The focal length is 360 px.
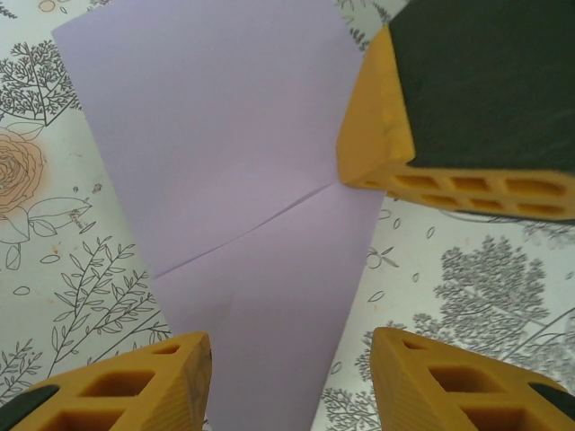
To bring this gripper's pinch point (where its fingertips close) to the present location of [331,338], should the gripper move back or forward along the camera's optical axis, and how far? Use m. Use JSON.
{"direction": "forward", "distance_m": 0.031}

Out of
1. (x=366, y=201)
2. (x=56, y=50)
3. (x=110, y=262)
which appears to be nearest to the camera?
(x=366, y=201)

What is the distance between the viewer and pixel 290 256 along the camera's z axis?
4.82 inches

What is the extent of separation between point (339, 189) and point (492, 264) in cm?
8.7

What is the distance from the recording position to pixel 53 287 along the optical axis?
0.142m

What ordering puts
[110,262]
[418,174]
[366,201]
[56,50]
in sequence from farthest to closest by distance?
[56,50] > [110,262] > [366,201] > [418,174]

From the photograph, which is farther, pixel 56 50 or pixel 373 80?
pixel 56 50

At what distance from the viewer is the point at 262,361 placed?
125 mm

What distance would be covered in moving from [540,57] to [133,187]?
12.7cm

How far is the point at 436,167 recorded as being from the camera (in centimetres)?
7.0

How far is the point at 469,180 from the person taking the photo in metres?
0.077

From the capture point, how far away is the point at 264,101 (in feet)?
0.428

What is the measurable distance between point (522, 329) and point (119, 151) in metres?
0.181

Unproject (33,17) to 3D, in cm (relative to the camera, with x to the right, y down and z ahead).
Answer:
(-12.5, -9.9, 17.5)

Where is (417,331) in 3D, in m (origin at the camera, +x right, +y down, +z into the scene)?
(0.055, 0.048, 0.145)

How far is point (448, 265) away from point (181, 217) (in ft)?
0.373

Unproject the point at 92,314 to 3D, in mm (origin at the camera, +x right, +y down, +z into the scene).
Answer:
(-77, 40, 140)

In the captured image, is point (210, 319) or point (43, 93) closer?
point (210, 319)

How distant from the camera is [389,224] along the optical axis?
0.514 feet

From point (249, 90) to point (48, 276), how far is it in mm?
110

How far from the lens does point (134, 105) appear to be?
0.137 meters

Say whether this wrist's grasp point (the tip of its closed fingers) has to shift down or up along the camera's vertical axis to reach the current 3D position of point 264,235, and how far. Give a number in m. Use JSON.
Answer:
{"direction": "up", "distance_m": 0.028}

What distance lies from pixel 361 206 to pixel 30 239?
13.5cm

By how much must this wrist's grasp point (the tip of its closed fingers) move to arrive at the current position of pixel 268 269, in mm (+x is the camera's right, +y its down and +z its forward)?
(-7, -16, 30)

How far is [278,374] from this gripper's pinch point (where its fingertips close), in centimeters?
3.9

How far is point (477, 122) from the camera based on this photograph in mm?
63

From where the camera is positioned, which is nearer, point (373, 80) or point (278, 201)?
point (373, 80)
